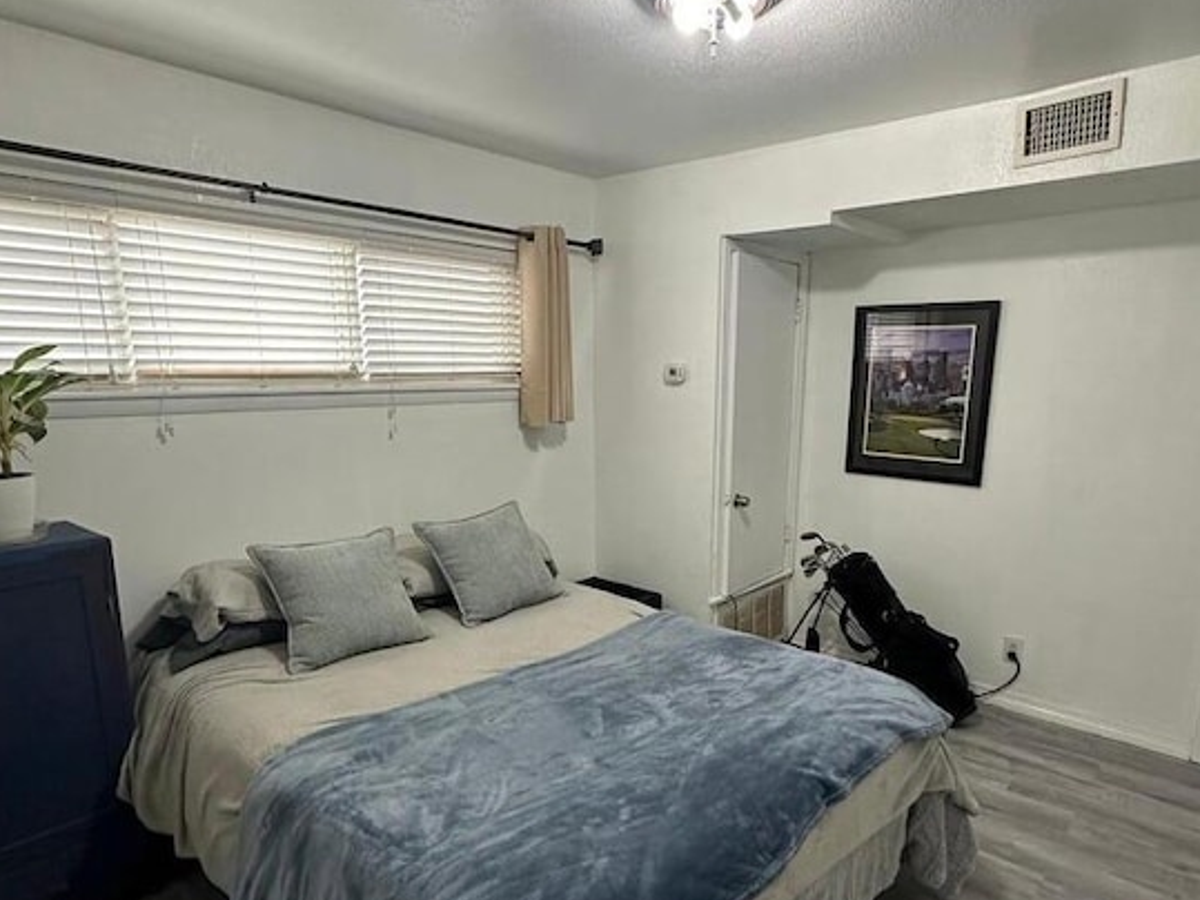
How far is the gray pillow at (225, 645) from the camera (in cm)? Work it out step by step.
Opposite edges: (167, 657), (285, 628)
True size ~ 39.1 cm
Size in pixels = sqrt((285 - 167)**2 + (657 - 628)**2) = 122 px
Focal length ~ 740 px
Depth = focal length * true size / size in pixels = 740 * 39.1 / 122 = 237.2 cm
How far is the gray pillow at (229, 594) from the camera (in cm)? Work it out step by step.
Opposite edges: (166, 607), (265, 579)
True size ~ 33.7 cm
Size in pixels = sqrt((265 - 166)**2 + (607 - 579)**2) = 103 px
Depth = focal length * true size / size in pixels = 740 * 33.7 / 103 = 242.1 cm
